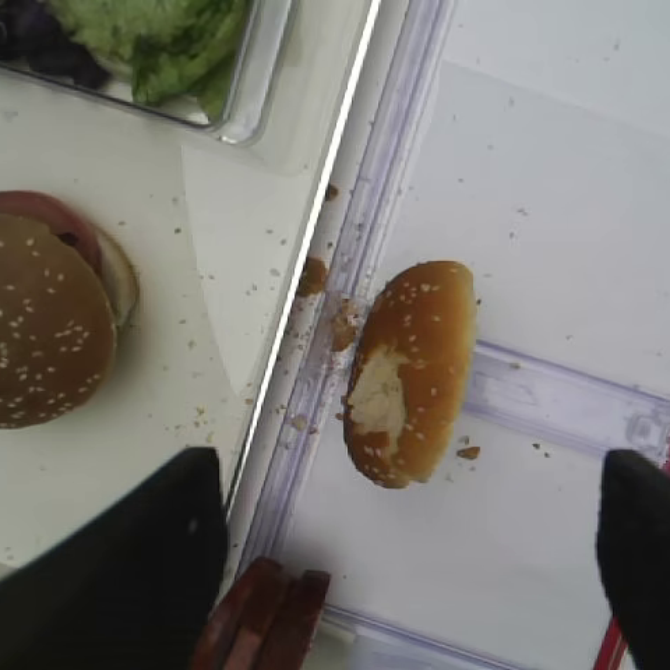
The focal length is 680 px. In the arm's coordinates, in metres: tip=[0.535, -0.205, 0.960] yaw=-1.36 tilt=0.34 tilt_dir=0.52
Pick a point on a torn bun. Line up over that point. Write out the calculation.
Torn bun: pixel (405, 371)
Spot straight below the gripper: (444, 394)
Gap right in the image ≈ -0.014 m
Gap up in the image ≈ 0.007 m
Image right, in the arm's axes = (cos(yaw), sin(yaw)) = (cos(-1.36), sin(-1.36)) = (0.209, -0.978)
Image up, in the arm's axes = (-sin(yaw), cos(yaw)) = (0.978, 0.209)
Move = gap right × image right + gap up × image up = -0.014 × (0.209, -0.978) + 0.007 × (0.978, 0.209) = (0.004, 0.015) m
Goal = tip + move = (0.535, -0.205) + (0.004, 0.015) = (0.539, -0.190) m
Distance to move = √(0.004² + 0.015²) = 0.016 m
Already lined up (within 0.02 m)? 0.016 < 0.02, so yes
